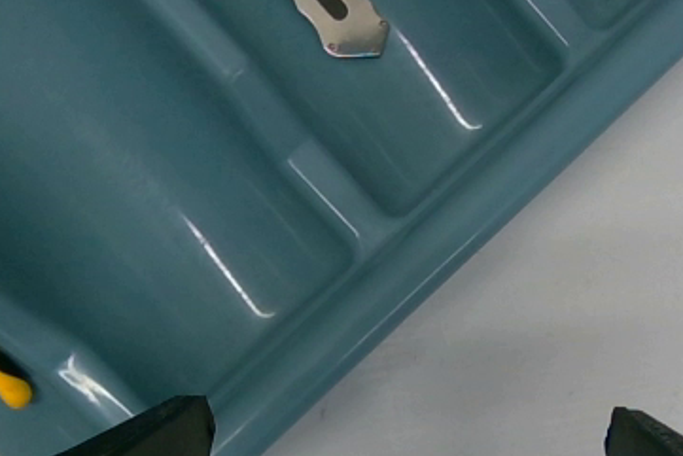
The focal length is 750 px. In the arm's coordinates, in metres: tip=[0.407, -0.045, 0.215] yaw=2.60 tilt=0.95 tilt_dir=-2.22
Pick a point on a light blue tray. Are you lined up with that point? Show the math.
Light blue tray: pixel (103, 156)
Spot straight below the gripper: (355, 396)
Gap right in the image ≈ -0.111 m
Gap up in the image ≈ 0.103 m
Image right, in the arm's axes = (cos(yaw), sin(yaw)) = (cos(2.60), sin(2.60)) = (-0.857, 0.516)
Image up, in the arm's axes = (-sin(yaw), cos(yaw)) = (-0.516, -0.857)
Move = gap right × image right + gap up × image up = -0.111 × (-0.857, 0.516) + 0.103 × (-0.516, -0.857) = (0.042, -0.146) m
Goal = tip + move = (0.407, -0.045) + (0.042, -0.146) = (0.449, -0.191) m
Distance to move = √(0.042² + (-0.146)²) = 0.152 m
Lined up (within 0.02 m)? 0.152 ≥ 0.02, so no
